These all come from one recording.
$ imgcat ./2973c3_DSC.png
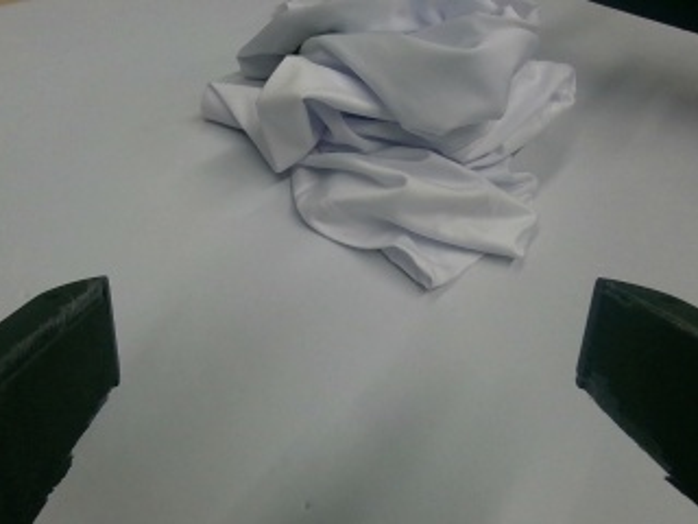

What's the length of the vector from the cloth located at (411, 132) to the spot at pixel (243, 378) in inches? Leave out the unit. 5.0
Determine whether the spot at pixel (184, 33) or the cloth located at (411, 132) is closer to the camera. cloth located at (411, 132)
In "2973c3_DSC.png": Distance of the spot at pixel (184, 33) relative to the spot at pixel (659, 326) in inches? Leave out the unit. 13.9
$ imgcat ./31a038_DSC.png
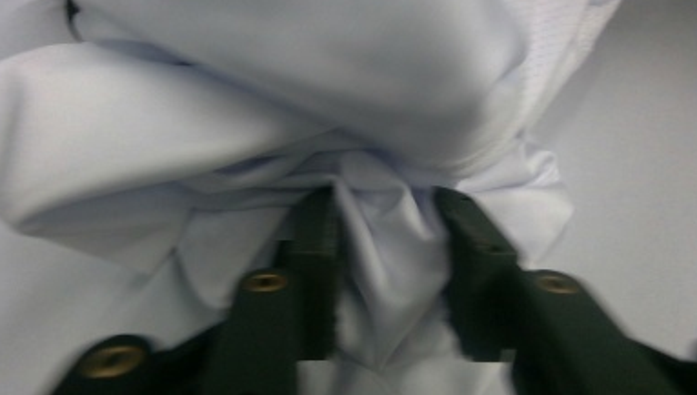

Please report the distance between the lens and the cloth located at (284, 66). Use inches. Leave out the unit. 2.7
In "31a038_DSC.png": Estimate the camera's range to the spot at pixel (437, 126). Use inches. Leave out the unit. 3.2
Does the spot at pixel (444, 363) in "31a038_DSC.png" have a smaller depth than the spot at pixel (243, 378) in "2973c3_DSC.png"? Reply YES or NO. YES
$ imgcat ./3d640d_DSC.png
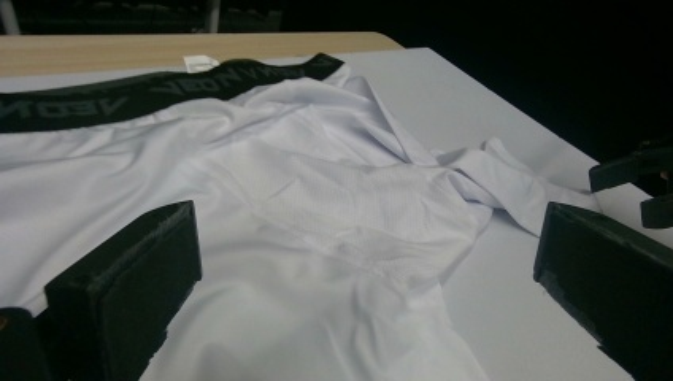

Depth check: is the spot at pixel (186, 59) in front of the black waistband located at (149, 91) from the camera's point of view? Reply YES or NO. NO
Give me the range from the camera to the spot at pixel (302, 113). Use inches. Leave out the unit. 12.2
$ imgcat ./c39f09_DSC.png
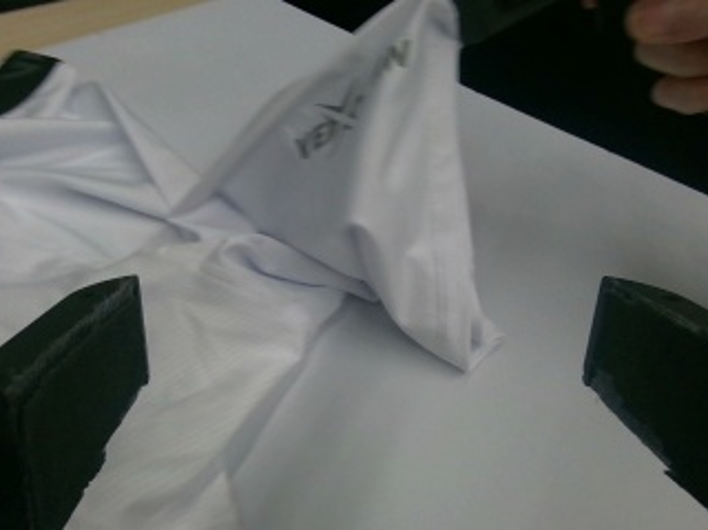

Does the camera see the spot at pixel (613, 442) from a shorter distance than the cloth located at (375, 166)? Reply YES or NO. NO
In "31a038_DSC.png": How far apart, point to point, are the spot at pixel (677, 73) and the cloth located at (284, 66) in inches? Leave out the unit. 7.4
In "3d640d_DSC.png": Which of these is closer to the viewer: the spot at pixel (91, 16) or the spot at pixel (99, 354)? spot at pixel (99, 354)
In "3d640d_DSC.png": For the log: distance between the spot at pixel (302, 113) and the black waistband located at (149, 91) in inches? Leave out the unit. 4.8
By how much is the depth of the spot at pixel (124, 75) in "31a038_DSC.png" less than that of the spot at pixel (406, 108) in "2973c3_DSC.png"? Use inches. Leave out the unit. 5.2
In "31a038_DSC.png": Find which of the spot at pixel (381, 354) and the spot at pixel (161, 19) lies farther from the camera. spot at pixel (381, 354)
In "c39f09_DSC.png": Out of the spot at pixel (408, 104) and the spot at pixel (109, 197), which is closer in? spot at pixel (408, 104)
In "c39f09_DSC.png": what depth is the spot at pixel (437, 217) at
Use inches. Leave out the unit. 7.7
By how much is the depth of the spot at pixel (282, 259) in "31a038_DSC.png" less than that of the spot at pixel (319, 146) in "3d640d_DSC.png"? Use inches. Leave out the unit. 8.3
